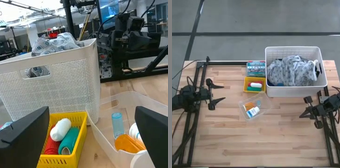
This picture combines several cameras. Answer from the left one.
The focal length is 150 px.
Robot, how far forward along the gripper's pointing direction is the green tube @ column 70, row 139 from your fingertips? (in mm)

The green tube @ column 70, row 139: 163 millimeters.

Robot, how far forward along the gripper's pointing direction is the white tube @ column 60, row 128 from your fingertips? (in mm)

The white tube @ column 60, row 128: 188 millimeters.

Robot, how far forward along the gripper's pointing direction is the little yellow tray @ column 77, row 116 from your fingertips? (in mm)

The little yellow tray @ column 77, row 116: 249 millimeters.

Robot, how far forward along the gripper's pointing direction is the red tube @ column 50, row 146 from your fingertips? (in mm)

The red tube @ column 50, row 146: 162 millimeters.

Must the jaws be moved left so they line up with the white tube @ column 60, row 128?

Yes.

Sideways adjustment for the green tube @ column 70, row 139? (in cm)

Roughly 3.0 centimeters to the left for the green tube @ column 70, row 139.

